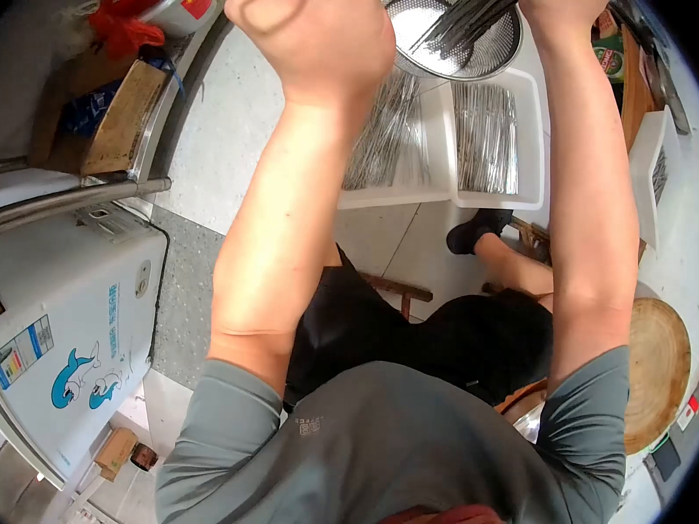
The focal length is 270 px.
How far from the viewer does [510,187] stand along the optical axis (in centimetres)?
70.3

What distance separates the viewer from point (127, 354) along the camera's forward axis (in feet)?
2.124

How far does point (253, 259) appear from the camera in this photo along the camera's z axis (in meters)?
0.182

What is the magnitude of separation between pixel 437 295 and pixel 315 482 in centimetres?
74.3

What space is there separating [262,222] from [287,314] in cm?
9.7

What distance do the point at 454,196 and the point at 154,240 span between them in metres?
0.853

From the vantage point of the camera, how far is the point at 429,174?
70.3 cm

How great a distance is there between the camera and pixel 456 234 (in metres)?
0.746

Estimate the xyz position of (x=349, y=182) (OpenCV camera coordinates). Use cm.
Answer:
(0.2, -21.5, 70.8)

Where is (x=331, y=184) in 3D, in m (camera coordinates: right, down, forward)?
(-0.011, -0.050, 0.168)

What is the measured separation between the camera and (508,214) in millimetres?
717

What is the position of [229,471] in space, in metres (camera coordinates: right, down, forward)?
(-0.088, 0.160, 0.143)

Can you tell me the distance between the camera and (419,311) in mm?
799

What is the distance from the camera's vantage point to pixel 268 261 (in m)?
0.183

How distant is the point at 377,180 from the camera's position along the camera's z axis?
713mm

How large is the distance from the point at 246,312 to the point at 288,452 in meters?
0.122

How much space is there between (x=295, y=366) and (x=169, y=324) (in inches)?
31.54
